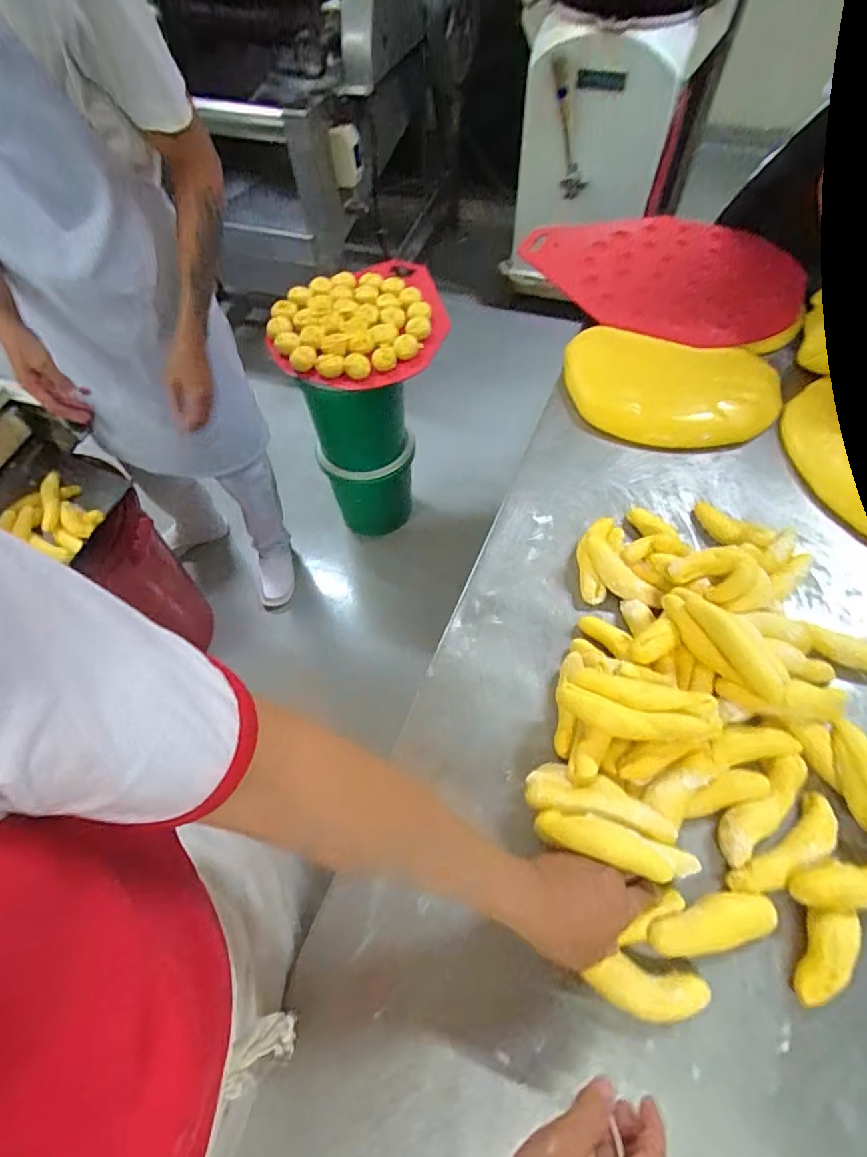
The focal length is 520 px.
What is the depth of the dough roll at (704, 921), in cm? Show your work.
Edge pixels: (649, 947), (773, 903)
Actual size ≈ 12.2 cm
Apparent size = √((773 − 649)² + (947 − 903)²) = 132 px
Depth = focal length × actual size ÷ apparent size = 520 × 12.2 ÷ 132 = 48.1 cm
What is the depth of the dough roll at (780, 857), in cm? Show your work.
Edge pixels: (826, 798), (733, 892)
Actual size ≈ 12.8 cm
Apparent size = √((826 − 733)² + (892 − 798)²) = 132 px
Depth = focal length × actual size ÷ apparent size = 520 × 12.8 ÷ 132 = 50.4 cm
